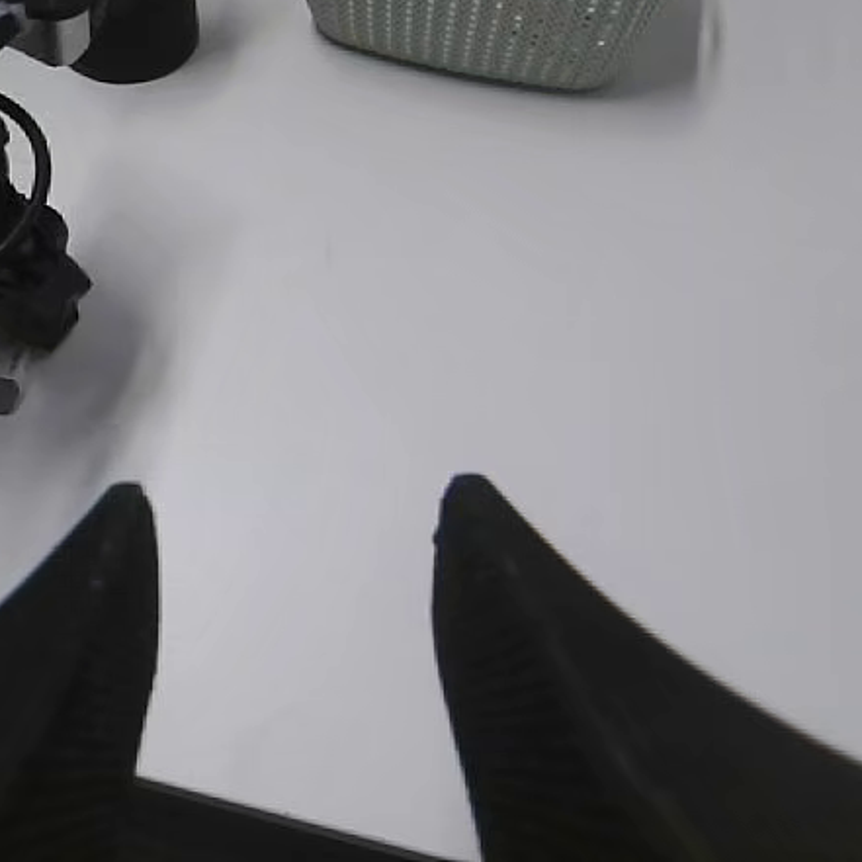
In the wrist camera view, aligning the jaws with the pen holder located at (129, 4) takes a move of 7.4 centimetres to the left and 3.6 centimetres up.
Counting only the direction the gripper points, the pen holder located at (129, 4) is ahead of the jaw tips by 39.1 centimetres.
